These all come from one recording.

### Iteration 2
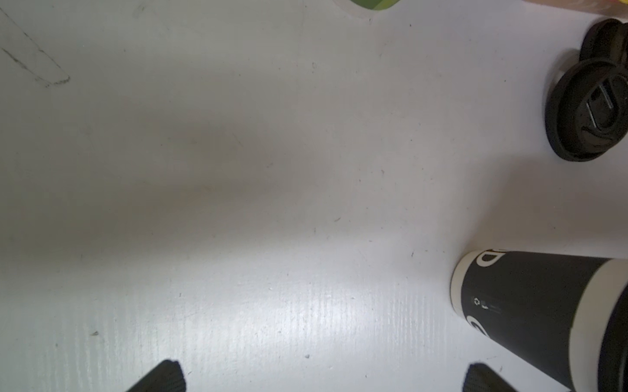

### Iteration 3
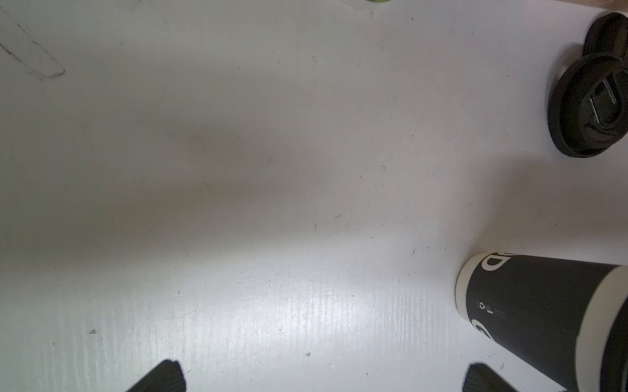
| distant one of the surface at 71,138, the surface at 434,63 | The surface at 434,63 |
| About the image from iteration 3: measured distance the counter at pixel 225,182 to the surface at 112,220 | 6.0 centimetres |
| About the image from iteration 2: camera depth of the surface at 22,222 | 14.7 centimetres |
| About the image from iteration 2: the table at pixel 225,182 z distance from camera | 17.8 centimetres |
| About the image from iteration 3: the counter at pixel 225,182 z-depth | 17.6 centimetres |
